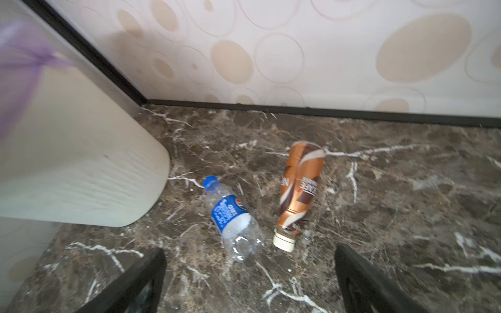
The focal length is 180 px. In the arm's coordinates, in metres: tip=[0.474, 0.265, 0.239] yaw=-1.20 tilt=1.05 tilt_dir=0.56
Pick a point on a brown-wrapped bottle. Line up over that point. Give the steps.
Brown-wrapped bottle: pixel (298, 190)
Going straight down, the gripper lands at: (293, 264)
Offset right in the picture ~ 0.026 m
Offset up in the picture ~ 0.093 m
Picture right, in the arm's axes = (cos(yaw), sin(yaw)) = (cos(-1.20), sin(-1.20)) = (0.362, -0.932)
Picture up, in the arm's axes = (-sin(yaw), cos(yaw)) = (0.932, 0.362)
Move = offset right * picture right + offset up * picture up = 0.026 * (0.362, -0.932) + 0.093 * (0.932, 0.362) = (0.096, 0.009) m
Target = tip + move = (0.474, 0.265) + (0.096, 0.009) = (0.570, 0.274) m
Length of the move = sqrt(0.096**2 + 0.009**2) = 0.096 m
Lined up already (within 0.02 m)? 0.096 >= 0.02, so no
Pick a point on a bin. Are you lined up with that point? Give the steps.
Bin: pixel (81, 176)
Going straight down, the gripper lands at: (293, 264)
Offset right in the picture ~ -0.291 m
Offset up in the picture ~ 0.112 m
Picture right, in the arm's axes = (cos(yaw), sin(yaw)) = (cos(-1.20), sin(-1.20)) = (0.362, -0.932)
Picture up, in the arm's axes = (-sin(yaw), cos(yaw)) = (0.932, 0.362)
Move = offset right * picture right + offset up * picture up = -0.291 * (0.362, -0.932) + 0.112 * (0.932, 0.362) = (-0.001, 0.312) m
Target = tip + move = (0.474, 0.265) + (-0.001, 0.312) = (0.473, 0.577) m
Length of the move = sqrt((-0.001)**2 + 0.312**2) = 0.312 m
Lined up (within 0.02 m)? 0.312 >= 0.02, so no
